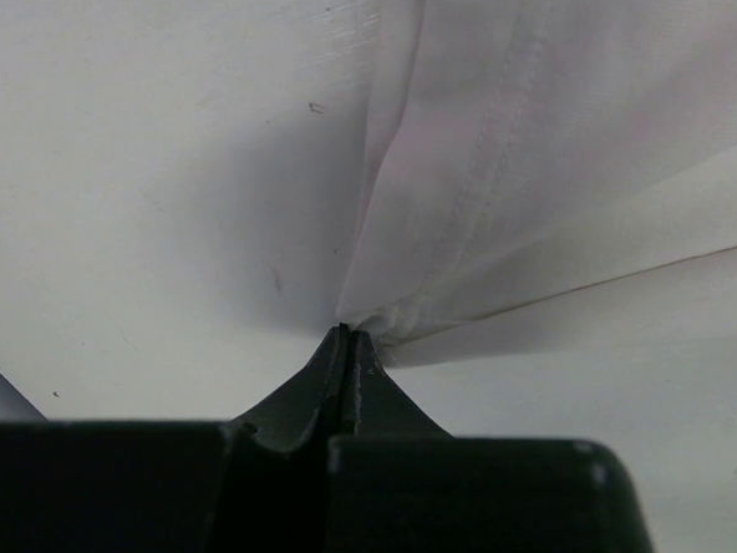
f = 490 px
Comparing pixel [249, 424] and the cloth located at [535, 168], the smaller distance from the camera belongs to pixel [249, 424].
Pixel [152, 165] is at a depth of 126 millimetres.
Measured from the camera, the farther of pixel [31, 197] and pixel [652, 66] is pixel [31, 197].
Between pixel [110, 385] and the cloth located at [535, 168], the distance is 162 millimetres.
Between pixel [31, 197] and pixel [516, 290], the distance is 138 millimetres.
Pixel [110, 385] sits 178 millimetres from the camera.
The depth of pixel [516, 290] is 139 millimetres.
